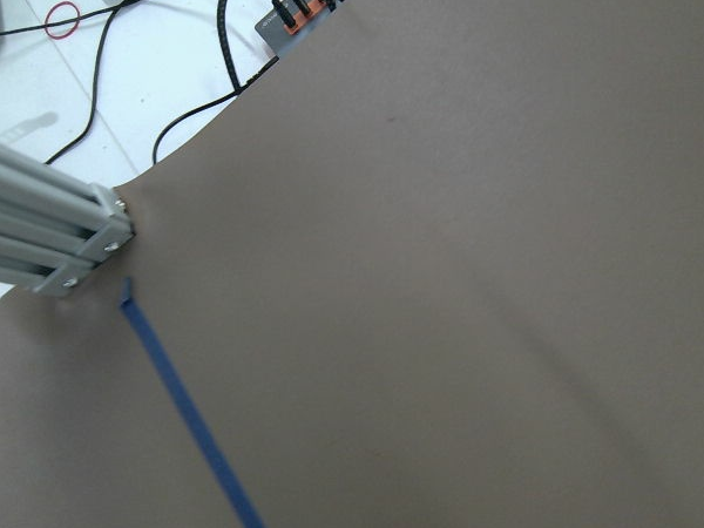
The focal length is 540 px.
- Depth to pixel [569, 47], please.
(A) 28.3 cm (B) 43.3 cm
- A
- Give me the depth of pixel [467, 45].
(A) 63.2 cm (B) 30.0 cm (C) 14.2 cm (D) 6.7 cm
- B
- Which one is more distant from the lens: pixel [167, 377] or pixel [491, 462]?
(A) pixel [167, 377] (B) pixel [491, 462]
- A
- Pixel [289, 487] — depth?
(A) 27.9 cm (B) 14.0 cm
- A
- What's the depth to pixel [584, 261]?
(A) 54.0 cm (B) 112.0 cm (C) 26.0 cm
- C
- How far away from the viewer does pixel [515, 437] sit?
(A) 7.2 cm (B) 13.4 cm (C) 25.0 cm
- C
